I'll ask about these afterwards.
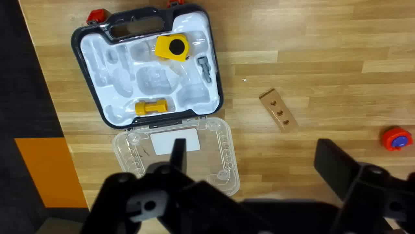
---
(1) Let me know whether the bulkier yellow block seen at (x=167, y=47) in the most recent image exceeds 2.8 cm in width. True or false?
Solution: true
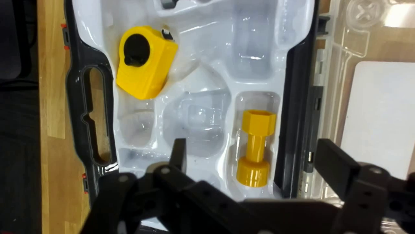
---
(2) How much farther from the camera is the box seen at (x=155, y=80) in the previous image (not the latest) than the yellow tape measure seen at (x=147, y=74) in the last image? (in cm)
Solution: 30.2 cm
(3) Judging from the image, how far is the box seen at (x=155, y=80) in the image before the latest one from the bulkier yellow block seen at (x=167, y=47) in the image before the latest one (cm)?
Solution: about 8.3 cm
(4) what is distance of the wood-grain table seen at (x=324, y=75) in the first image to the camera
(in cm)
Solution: about 52.9 cm
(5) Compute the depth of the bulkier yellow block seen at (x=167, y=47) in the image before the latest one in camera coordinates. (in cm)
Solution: about 46.3 cm
